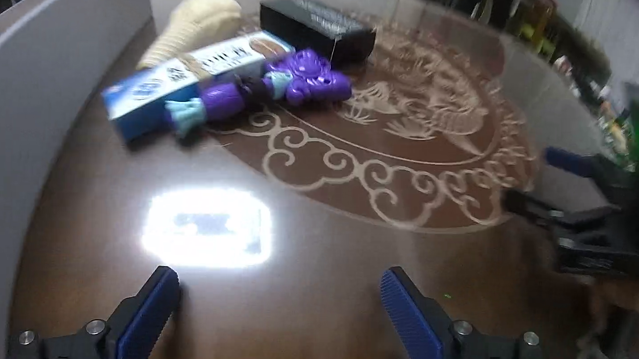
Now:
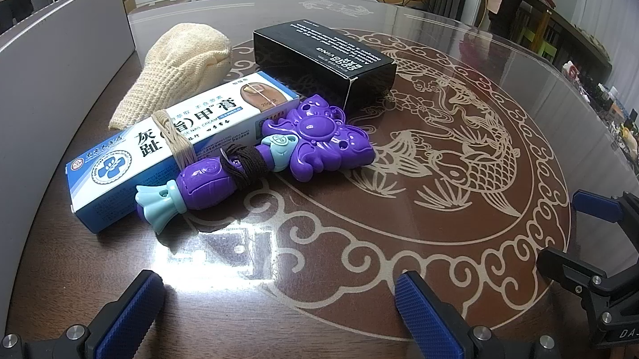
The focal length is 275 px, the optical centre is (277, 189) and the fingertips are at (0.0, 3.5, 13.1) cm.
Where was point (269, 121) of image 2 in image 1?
[271, 64]
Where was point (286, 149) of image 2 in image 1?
[284, 81]
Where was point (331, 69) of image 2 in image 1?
[321, 32]
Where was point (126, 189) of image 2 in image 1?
[158, 104]
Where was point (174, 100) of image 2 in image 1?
[195, 48]
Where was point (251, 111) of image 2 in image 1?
[257, 56]
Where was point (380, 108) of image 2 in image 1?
[362, 65]
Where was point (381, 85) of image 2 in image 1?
[363, 48]
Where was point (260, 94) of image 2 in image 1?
[265, 46]
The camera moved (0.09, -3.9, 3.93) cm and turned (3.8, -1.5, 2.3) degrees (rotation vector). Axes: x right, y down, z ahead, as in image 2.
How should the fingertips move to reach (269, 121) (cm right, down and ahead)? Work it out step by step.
In image 1: (271, 64)
Lens distortion: too large to triangulate
Depth by eye: about 15.5 cm
Right of the camera = (x - centre x) * depth / focal length = (269 - 277) * 15.5 / 275 = -0.5 cm
Down from the camera = (y - centre y) * depth / focal length = (121 - 189) * 15.5 / 275 = -3.8 cm
From the fingertips = (right, down, depth) - fingertips = (-0.5, -3.8, 15.5) - (0.0, 3.5, 13.1) = (-0.5, -7.3, 2.4) cm
Would closing now pinch that exact spot? no
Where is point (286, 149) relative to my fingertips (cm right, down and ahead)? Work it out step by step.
In image 1: (284, 81)
Lens distortion: too large to triangulate
Depth by eye: about 14.1 cm
Right of the camera = (x - centre x) * depth / focal length = (286 - 277) * 14.1 / 275 = 0.5 cm
Down from the camera = (y - centre y) * depth / focal length = (149 - 189) * 14.1 / 275 = -2.1 cm
From the fingertips = (right, down, depth) - fingertips = (0.5, -2.1, 14.1) - (0.0, 3.5, 13.1) = (0.5, -5.6, 1.0) cm
Would closing now pinch that exact spot? no
